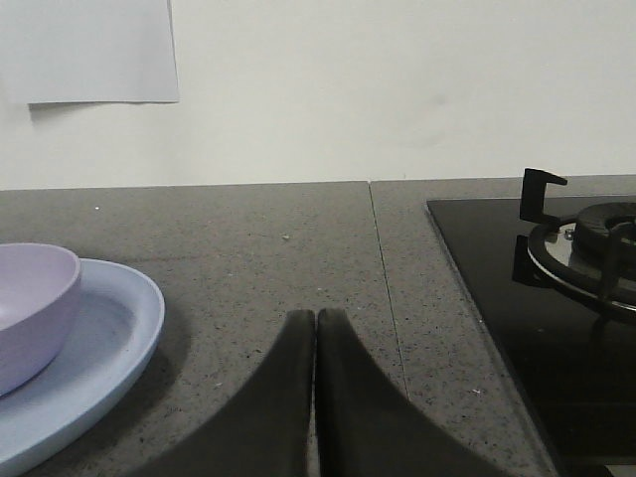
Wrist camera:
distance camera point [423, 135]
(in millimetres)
646 mm.
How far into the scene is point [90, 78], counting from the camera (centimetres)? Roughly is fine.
61 cm.
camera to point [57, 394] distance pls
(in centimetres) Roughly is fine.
27 cm.
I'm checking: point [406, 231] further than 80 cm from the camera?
No.
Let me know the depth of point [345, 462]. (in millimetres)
61 mm.
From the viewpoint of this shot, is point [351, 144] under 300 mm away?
No.
